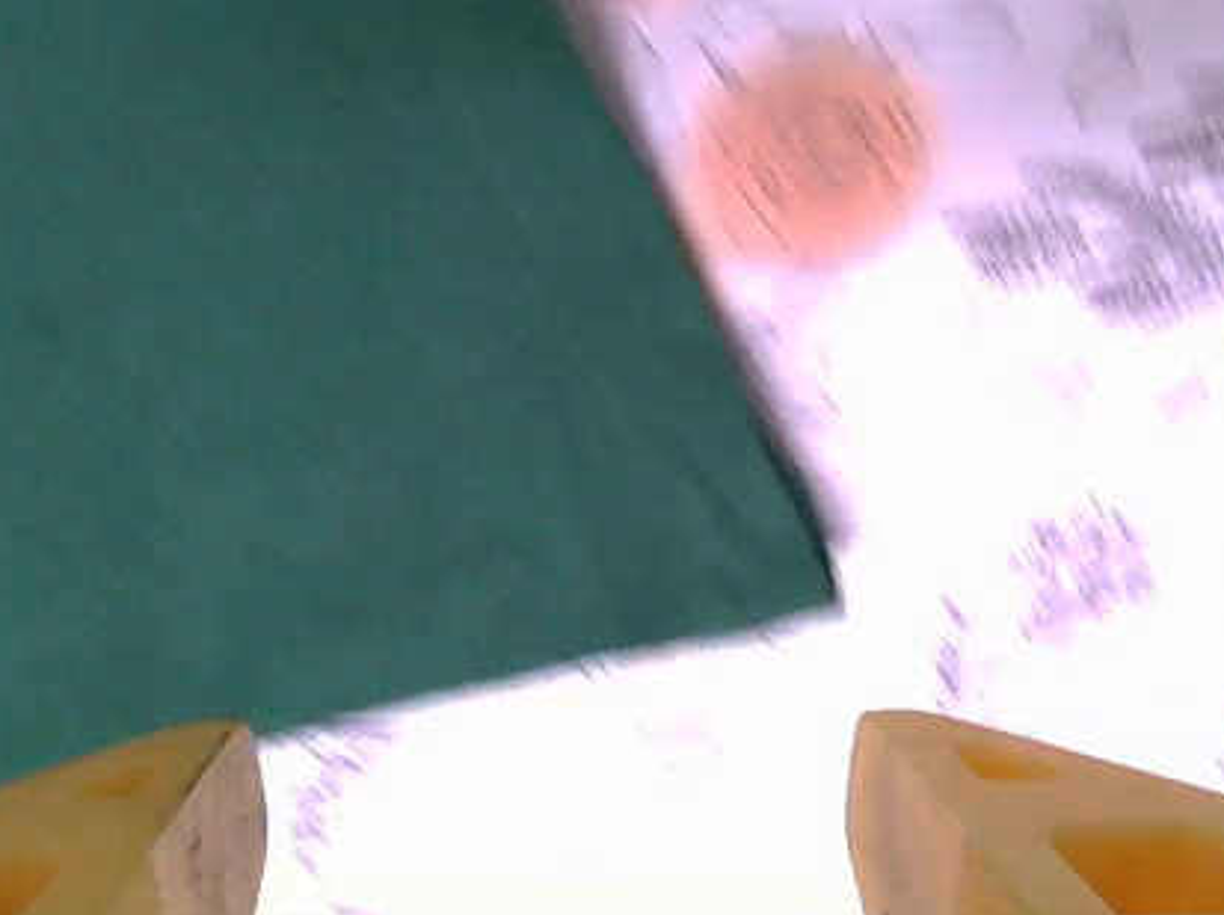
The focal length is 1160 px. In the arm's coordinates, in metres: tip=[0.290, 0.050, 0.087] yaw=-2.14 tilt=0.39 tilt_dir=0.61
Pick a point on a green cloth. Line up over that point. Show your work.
Green cloth: at (149, 306)
Going straight down, the gripper lands at: (739, 438)
Error right in the picture ≈ -0.097 m
Error up in the picture ≈ 0.012 m
Picture right, in the arm's axes = (cos(yaw), sin(yaw)) = (cos(-2.14), sin(-2.14)) = (-0.539, -0.842)
Picture up, in the arm's axes = (-sin(yaw), cos(yaw)) = (0.842, -0.539)
Move = error right × picture right + error up × picture up = -0.097 × (-0.539, -0.842) + 0.012 × (0.842, -0.539) = (0.062, 0.075) m
New position = tip + move = (0.290, 0.050) + (0.062, 0.075) = (0.352, 0.125) m
Distance to move = √(0.062² + 0.075²) = 0.097 m
Lined up before the move (within 0.02 m)? 0.097 ≥ 0.02, so no
